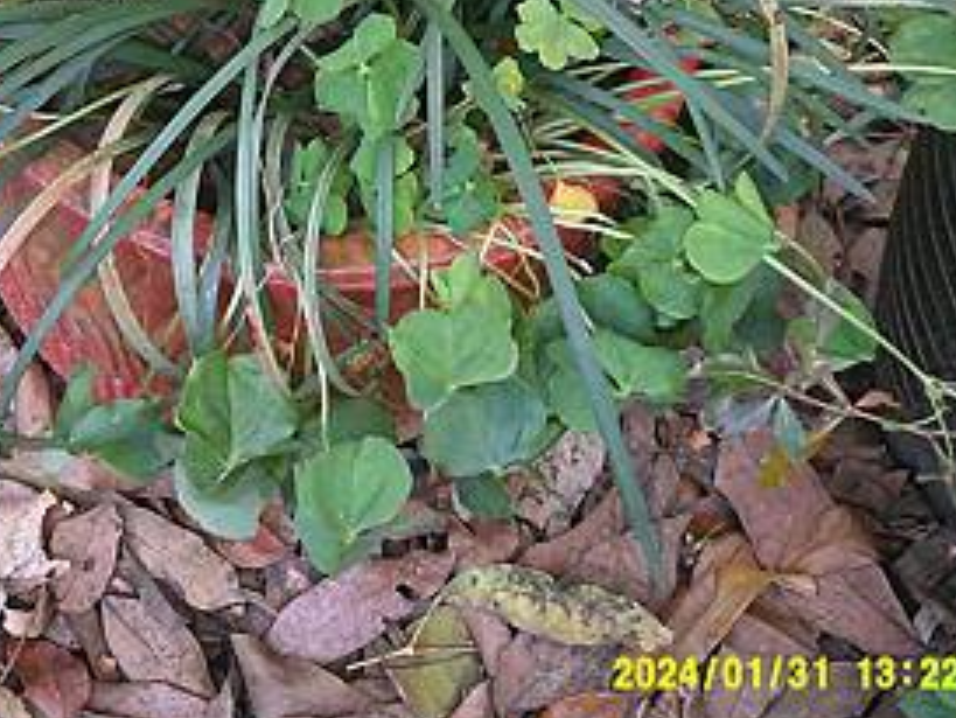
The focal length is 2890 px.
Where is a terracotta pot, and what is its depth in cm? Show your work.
Location: (155, 299)
Endpoints: (1, 285), (583, 250)
Span in the image = √((583 − 1)² + (285 − 250)²) = 583 px
Actual span ≈ 24.2 cm
Distance = focal length × actual span / span in the image = 2890 × 24.2 / 583 = 120.0 cm
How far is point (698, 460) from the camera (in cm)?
134.7
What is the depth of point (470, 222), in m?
1.12
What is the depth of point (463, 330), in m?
1.08
